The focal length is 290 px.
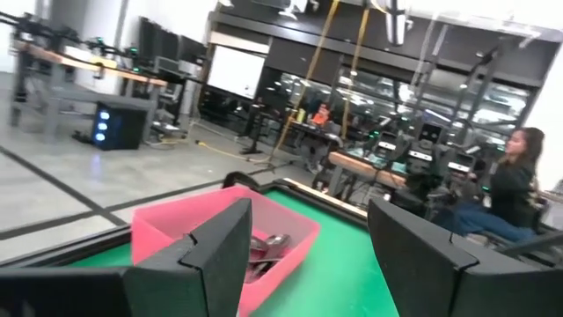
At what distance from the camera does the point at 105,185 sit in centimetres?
216.8

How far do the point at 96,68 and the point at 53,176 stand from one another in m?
1.153

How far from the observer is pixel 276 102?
3.806 meters

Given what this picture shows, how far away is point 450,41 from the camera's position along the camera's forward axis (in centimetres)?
407.4

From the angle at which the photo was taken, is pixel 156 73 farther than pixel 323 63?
No

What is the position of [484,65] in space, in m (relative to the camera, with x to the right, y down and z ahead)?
(1.529, -0.731, 2.158)

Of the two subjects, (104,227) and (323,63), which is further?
(323,63)

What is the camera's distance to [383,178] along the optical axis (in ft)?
6.145

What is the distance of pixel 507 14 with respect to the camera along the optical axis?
3.599m

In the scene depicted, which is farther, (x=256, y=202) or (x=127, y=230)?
(x=256, y=202)

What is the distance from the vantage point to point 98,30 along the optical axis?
3605 mm

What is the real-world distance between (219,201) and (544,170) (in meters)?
4.722

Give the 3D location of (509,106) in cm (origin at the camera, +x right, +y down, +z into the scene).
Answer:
(304.8, -74.5, 381.2)

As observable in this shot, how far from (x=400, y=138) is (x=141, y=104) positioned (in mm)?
3168

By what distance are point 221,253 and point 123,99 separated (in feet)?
11.553

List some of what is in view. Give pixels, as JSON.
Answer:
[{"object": "person", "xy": [515, 184]}]

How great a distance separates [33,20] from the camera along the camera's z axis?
259.9 centimetres

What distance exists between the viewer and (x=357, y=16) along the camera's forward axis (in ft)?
14.678
